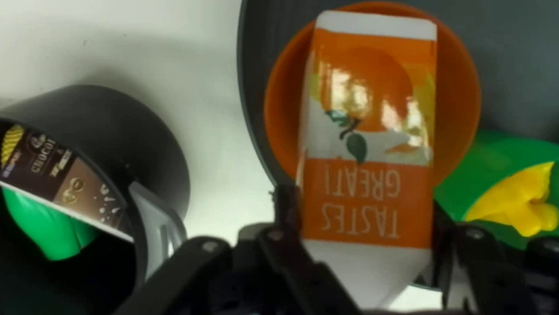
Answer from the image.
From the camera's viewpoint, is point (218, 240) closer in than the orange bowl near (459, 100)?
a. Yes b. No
a
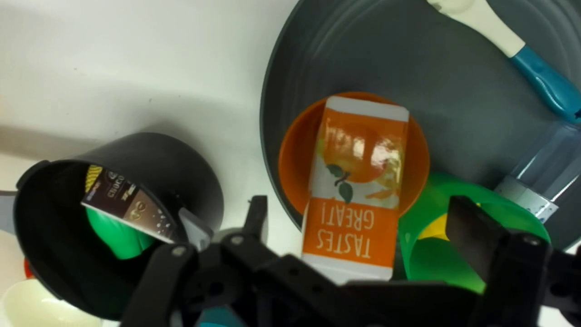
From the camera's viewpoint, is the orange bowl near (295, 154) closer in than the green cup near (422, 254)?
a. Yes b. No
a
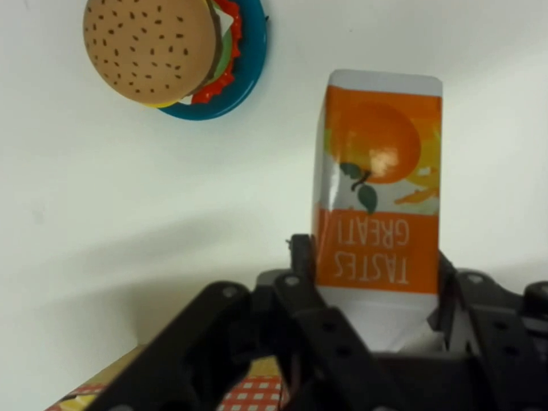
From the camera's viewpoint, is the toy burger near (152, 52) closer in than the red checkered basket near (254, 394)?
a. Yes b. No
a
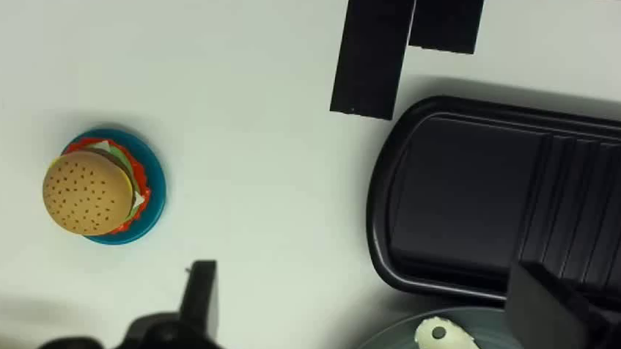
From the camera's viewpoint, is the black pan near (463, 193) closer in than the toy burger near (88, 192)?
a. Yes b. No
b
